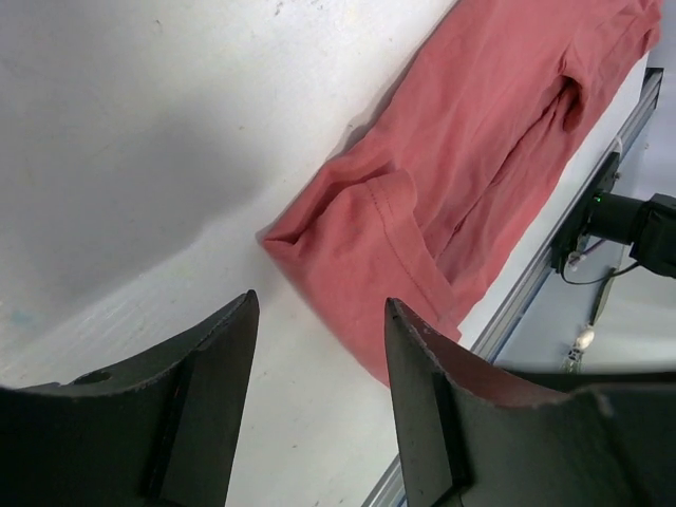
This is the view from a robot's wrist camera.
What's the camera's distance to the spot at pixel [165, 279]? Report lengths in cm. Answer in a sentence.
I'd say 16.7 cm.
From the camera, how far is the spot at pixel [111, 85]? Report lengths in cm. Answer in a sentence.
It's 13.1 cm away.
Does the spot at pixel [338, 207] appear deeper in the image than the spot at pixel [89, 287]? Yes or no?
Yes
depth of the spot at pixel [377, 349]
Report lengths in cm. Tell me briefly.
Approximately 25.7 cm.
Is the spot at pixel [141, 438] less than 4 cm out from the lens? Yes or no?
No
Distance of the spot at pixel [111, 85] relative to the spot at pixel [377, 349]? Report lengths in cm. Tell me briefly.
Just about 19.5 cm.
Looking at this photo, what's the depth of the spot at pixel [143, 232]? Report lengths in cm. Answer in a sentence.
I'd say 15.4 cm.
